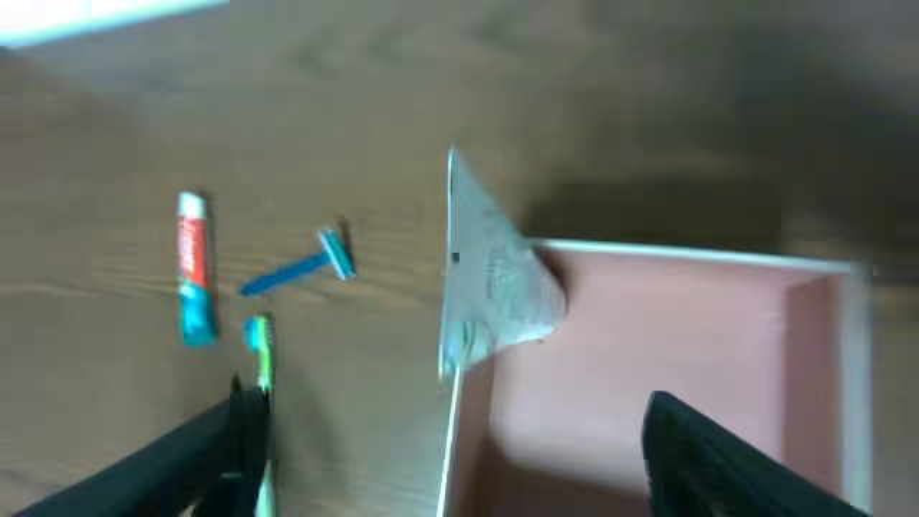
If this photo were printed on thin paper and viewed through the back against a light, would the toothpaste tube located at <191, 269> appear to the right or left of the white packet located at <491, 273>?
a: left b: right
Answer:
b
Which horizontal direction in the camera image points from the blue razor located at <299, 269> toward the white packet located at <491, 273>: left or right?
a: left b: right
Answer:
b
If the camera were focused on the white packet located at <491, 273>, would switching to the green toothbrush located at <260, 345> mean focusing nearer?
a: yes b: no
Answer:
b
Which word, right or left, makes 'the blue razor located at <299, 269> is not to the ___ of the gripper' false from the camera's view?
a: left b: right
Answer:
a
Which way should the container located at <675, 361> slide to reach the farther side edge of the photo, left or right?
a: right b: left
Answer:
b
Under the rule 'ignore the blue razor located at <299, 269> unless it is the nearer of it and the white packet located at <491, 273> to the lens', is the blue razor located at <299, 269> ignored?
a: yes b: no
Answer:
a
